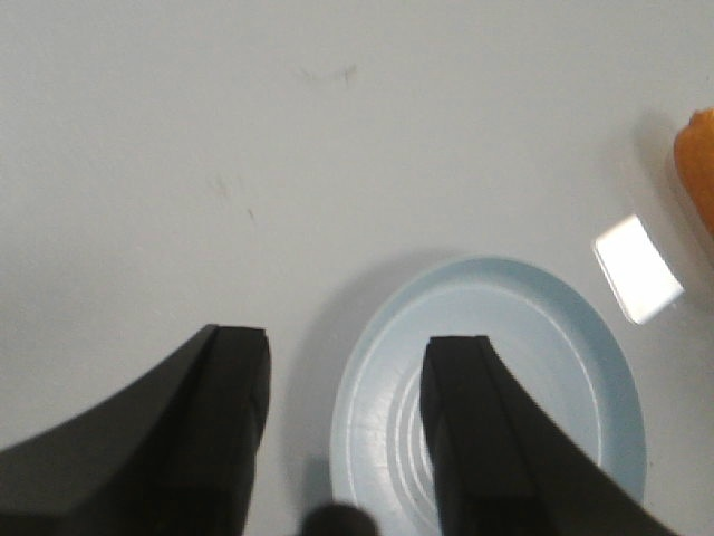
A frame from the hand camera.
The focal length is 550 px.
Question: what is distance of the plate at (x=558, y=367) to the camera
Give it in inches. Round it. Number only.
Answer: 12

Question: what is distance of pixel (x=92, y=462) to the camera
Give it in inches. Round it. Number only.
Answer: 3

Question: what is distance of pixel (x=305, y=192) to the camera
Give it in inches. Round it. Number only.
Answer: 11

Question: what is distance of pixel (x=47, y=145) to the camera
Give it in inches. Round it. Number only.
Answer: 9

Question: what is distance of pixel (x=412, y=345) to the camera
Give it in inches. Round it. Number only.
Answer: 11

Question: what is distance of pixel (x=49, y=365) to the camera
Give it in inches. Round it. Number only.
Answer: 9

